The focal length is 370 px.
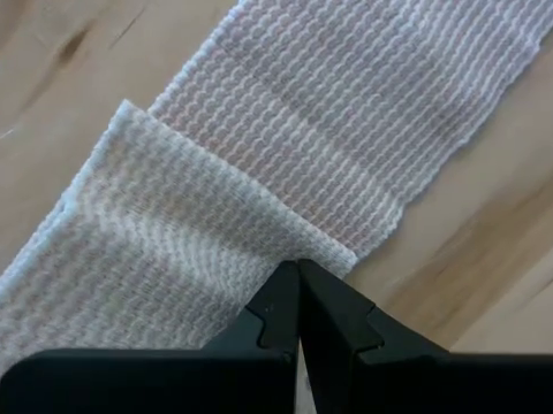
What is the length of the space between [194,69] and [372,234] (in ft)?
0.22

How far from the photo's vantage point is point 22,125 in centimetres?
9.2

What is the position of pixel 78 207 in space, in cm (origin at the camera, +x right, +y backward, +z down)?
(-4.9, -8.9, 0.0)

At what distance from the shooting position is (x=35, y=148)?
0.308ft

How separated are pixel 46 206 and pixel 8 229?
0.039ft

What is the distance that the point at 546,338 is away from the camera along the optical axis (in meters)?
0.13

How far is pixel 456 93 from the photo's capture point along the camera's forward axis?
110 millimetres

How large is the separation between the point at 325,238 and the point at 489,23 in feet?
0.26

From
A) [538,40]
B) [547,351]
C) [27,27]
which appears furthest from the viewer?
[547,351]

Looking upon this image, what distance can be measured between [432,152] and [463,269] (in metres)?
0.04

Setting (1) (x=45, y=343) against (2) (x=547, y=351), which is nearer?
(1) (x=45, y=343)

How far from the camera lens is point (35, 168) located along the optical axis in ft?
0.31

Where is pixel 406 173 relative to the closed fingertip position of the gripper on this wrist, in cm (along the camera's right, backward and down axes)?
(3.4, -0.3, -3.0)

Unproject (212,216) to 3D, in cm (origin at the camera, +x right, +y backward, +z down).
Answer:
(-1.7, -10.1, 0.3)

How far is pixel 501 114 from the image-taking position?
4.53 inches

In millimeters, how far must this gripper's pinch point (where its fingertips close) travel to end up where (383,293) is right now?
31

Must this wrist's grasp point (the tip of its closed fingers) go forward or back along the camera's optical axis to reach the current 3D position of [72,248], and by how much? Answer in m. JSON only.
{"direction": "back", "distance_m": 0.020}

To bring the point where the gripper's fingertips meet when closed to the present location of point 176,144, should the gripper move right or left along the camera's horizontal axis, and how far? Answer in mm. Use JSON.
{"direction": "left", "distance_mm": 30}

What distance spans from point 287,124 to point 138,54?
0.04 m

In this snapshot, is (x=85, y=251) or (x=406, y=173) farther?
(x=406, y=173)

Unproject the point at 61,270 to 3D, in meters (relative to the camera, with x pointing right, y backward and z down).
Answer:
(-0.054, -0.091, 0.016)

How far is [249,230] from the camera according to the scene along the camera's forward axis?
10.3 cm

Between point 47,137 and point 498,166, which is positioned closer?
point 47,137

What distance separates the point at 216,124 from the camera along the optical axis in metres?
0.10

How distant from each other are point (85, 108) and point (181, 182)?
0.03 m

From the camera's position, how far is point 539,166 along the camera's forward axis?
0.396ft

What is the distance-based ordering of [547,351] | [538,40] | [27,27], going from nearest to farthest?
[27,27] < [538,40] < [547,351]
